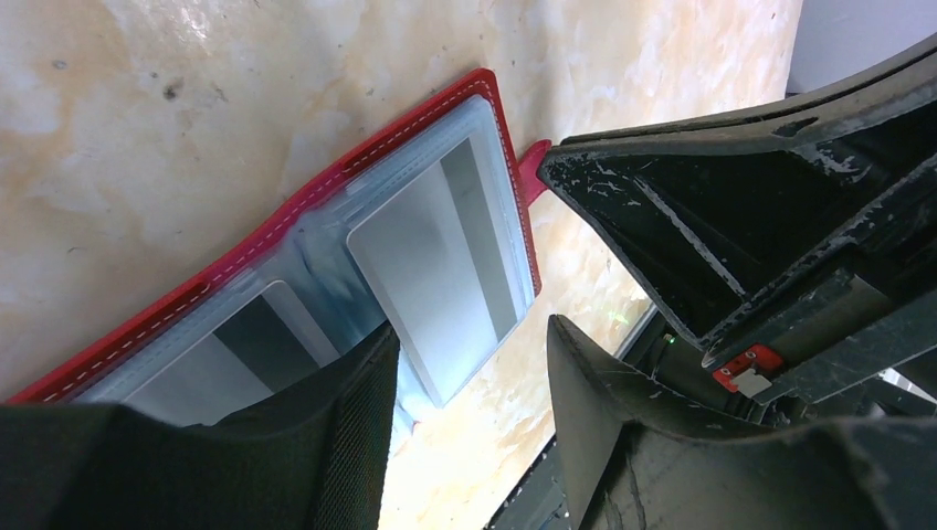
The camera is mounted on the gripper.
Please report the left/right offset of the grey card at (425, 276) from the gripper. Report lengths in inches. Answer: 0.6 in to the left
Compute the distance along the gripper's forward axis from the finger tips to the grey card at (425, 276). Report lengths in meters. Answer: 0.011 m
